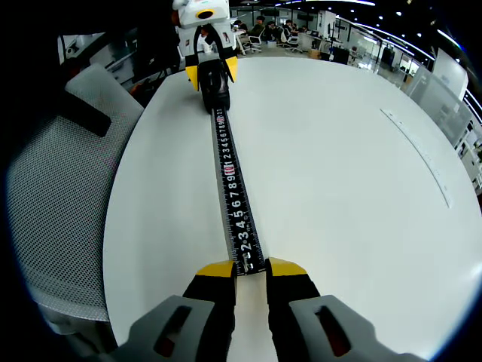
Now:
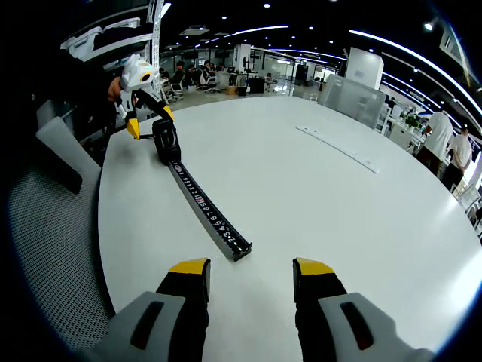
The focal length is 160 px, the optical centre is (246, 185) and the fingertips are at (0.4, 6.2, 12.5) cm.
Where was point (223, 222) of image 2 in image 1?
[243, 205]
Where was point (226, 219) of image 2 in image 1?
[248, 203]
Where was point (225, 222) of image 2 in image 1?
[245, 206]
